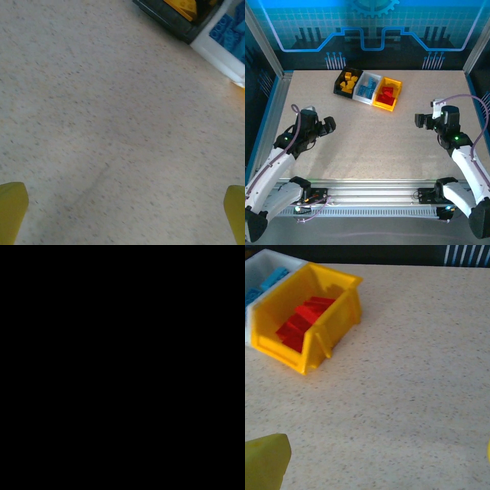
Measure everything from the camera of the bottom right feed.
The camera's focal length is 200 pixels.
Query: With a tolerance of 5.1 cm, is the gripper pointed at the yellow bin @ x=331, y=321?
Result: No.
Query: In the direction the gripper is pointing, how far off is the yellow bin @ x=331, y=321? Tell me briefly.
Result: Close to 24.2 cm.
